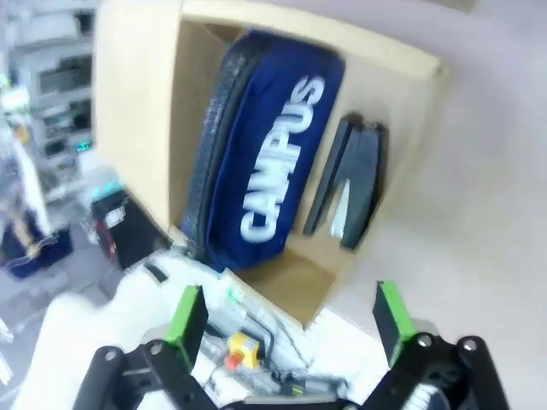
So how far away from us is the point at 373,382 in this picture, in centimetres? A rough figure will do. I'd estimate 56 centimetres.
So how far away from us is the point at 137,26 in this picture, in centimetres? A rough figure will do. I'd estimate 24 centimetres.
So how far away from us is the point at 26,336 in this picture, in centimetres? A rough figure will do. I'd estimate 236 centimetres.
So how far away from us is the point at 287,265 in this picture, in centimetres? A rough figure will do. I'd estimate 32 centimetres.
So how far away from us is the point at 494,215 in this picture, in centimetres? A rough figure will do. I'd estimate 20 centimetres.
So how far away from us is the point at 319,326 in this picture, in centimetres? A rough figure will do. I'd estimate 58 centimetres.
